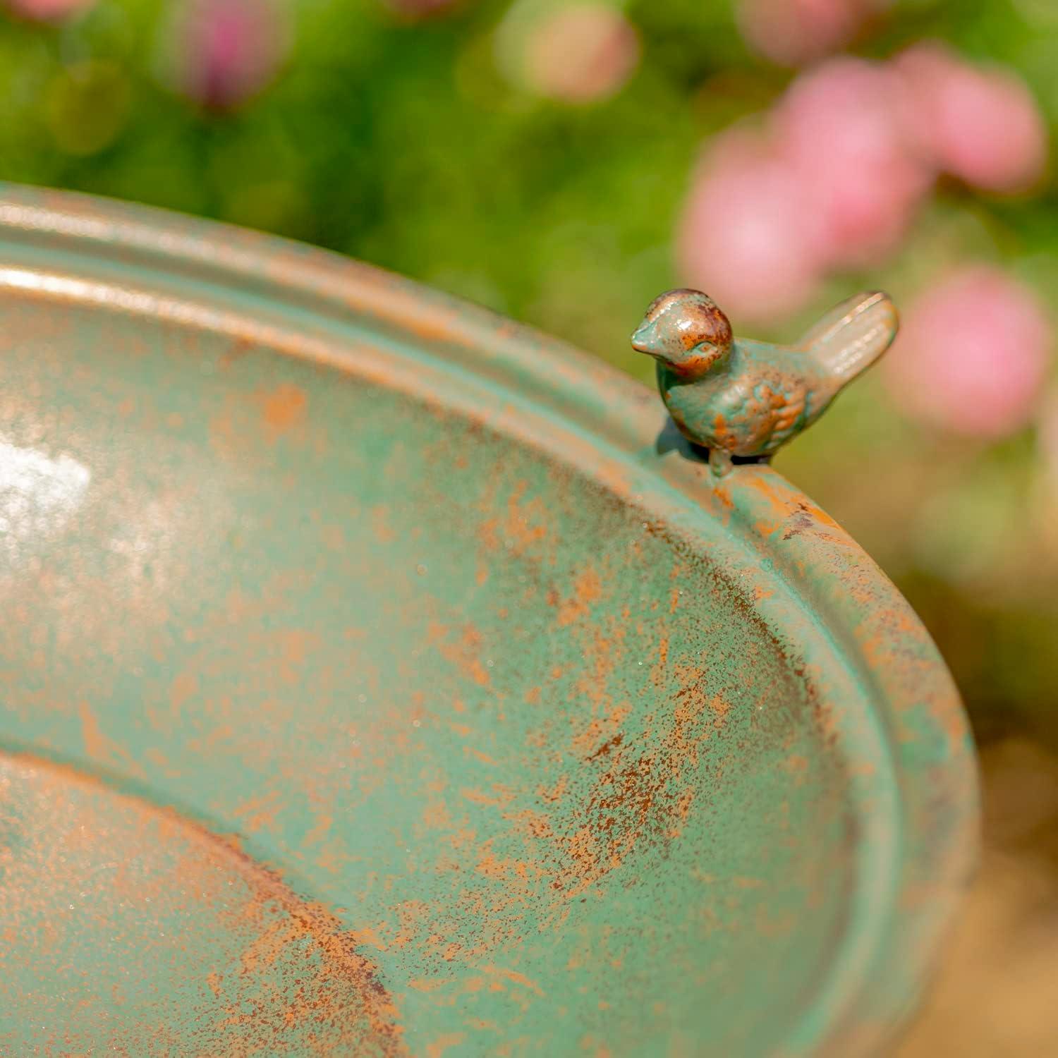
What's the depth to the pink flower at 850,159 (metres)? 0.937 m
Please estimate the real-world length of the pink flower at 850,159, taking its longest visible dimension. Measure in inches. 3.1 in
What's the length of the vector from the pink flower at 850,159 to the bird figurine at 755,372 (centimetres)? 35.6 cm
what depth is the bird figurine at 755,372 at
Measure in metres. 0.604 m
